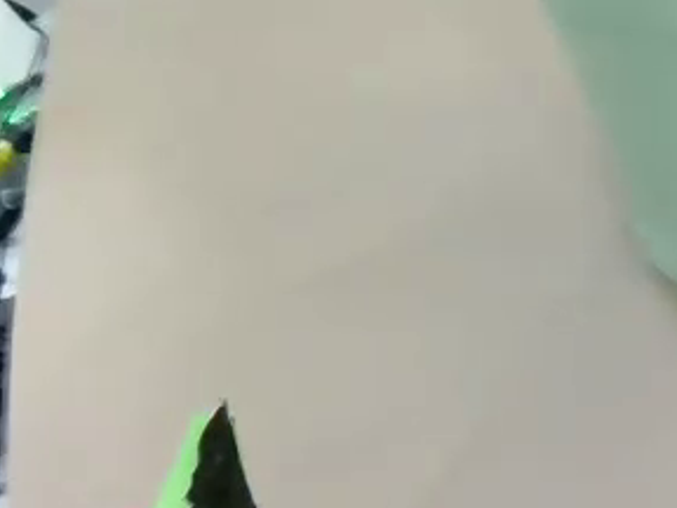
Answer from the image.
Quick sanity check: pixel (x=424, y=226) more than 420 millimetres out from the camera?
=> No.
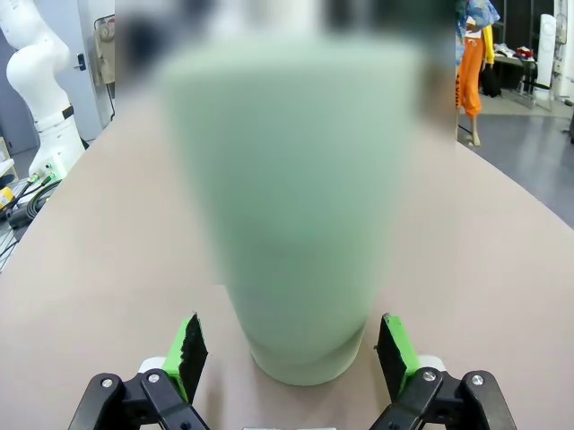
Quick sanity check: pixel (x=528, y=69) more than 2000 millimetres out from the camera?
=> Yes.
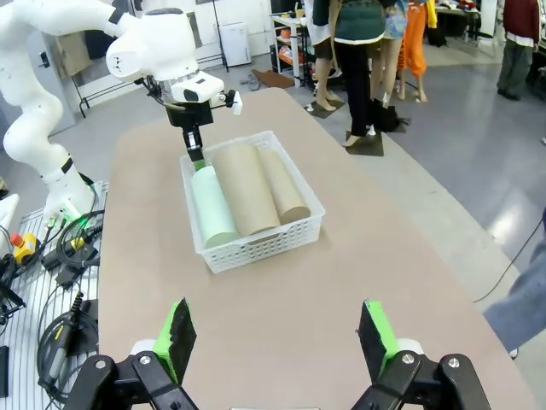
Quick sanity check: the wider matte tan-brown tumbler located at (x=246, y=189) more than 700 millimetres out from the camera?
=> No.
